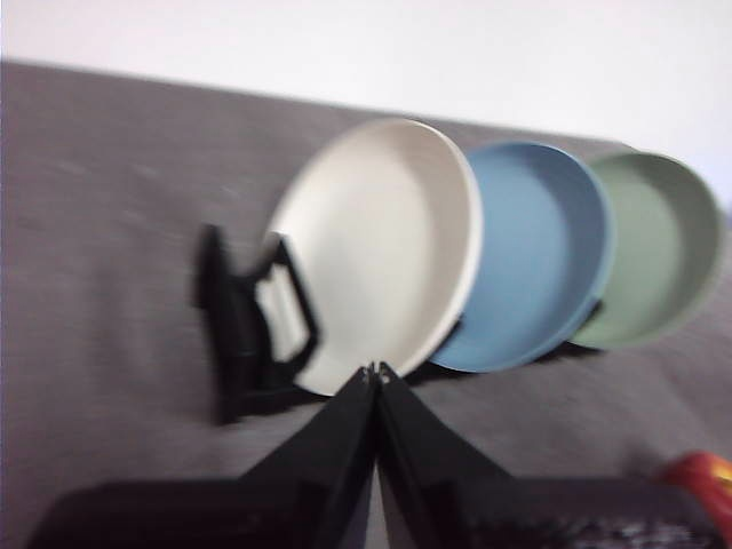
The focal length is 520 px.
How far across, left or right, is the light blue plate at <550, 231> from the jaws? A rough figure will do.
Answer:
Right: 14 centimeters
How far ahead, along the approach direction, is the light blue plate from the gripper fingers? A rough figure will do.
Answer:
29 centimeters
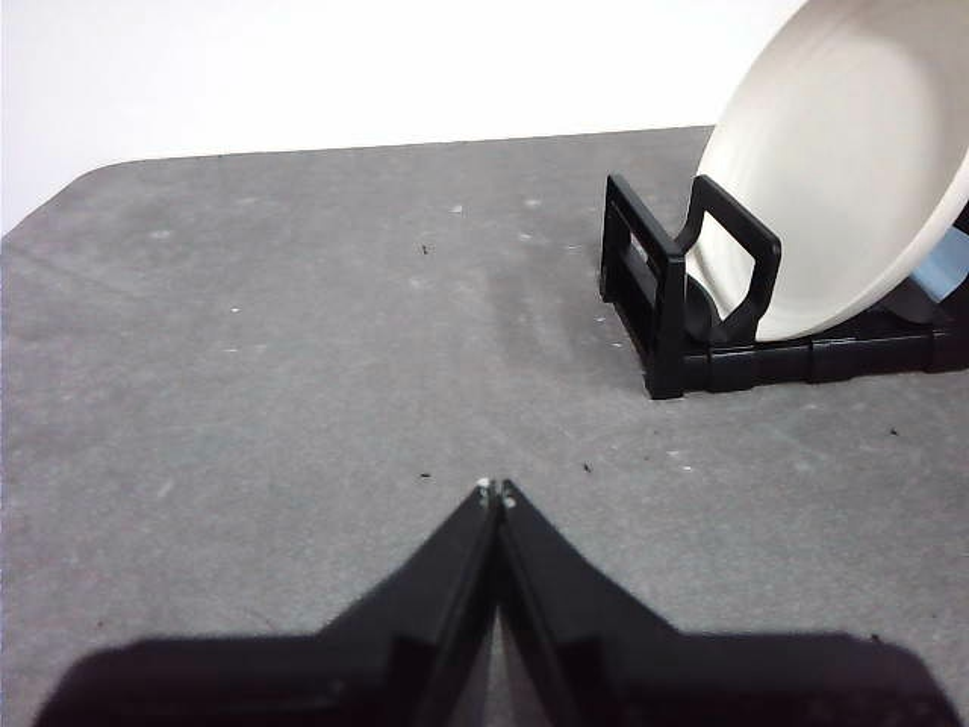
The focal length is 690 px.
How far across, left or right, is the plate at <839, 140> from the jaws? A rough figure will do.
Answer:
Right: 18 centimeters
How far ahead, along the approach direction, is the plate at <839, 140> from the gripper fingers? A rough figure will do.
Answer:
27 centimeters
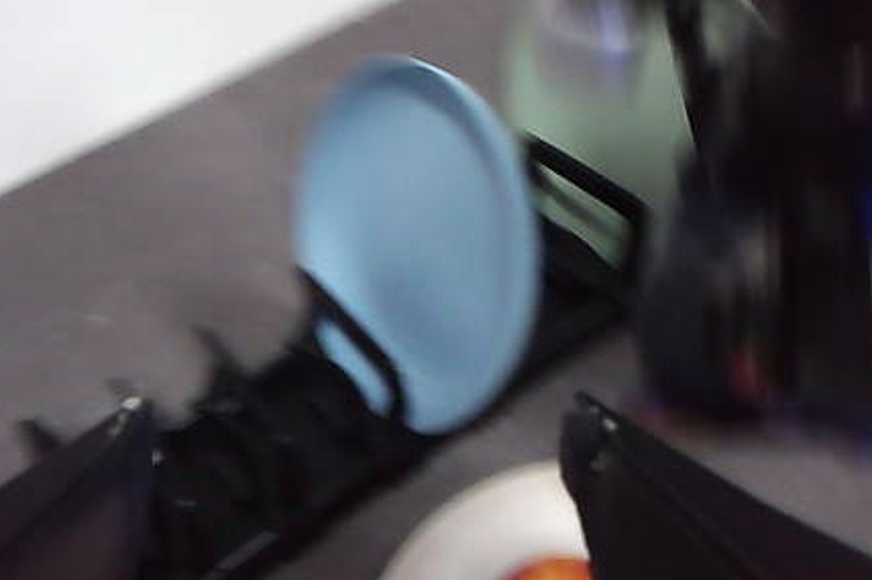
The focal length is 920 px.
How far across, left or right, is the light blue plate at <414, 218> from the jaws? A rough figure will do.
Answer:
Right: 3 centimeters
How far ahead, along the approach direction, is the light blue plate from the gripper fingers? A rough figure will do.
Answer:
37 centimeters
